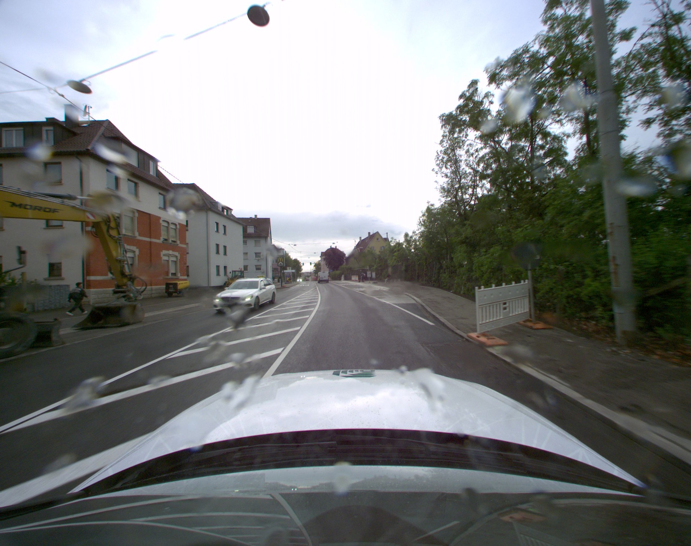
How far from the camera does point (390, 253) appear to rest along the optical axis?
38.8 metres

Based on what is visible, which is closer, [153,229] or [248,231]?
[153,229]

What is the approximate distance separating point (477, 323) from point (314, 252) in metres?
57.3

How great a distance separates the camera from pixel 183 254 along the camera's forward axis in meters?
26.2

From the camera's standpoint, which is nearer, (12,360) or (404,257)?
(12,360)

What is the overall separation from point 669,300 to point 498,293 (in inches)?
98.0

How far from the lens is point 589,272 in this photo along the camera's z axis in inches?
236

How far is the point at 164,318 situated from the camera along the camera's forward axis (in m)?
10.2

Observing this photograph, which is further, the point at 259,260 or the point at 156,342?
the point at 259,260

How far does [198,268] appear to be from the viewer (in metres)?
32.0

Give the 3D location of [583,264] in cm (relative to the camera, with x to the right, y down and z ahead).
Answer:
(540, -17, 599)

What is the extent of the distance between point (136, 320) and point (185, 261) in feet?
64.0

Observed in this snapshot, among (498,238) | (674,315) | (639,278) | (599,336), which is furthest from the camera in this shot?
(498,238)

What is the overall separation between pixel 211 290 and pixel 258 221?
28.8 m

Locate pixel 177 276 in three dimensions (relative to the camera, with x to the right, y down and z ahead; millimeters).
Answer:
(-16813, 525, 25212)

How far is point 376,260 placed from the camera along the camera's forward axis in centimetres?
5316

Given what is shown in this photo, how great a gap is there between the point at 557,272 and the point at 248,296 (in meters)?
11.4

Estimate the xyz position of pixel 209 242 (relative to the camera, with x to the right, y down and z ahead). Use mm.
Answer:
(-17499, -3571, 32046)

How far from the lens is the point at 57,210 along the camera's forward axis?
762cm

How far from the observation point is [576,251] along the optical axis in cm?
609

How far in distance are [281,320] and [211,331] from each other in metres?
2.43

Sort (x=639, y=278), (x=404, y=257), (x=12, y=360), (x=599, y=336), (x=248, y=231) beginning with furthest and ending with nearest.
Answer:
(x=248, y=231), (x=404, y=257), (x=12, y=360), (x=599, y=336), (x=639, y=278)

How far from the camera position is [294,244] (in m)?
42.0
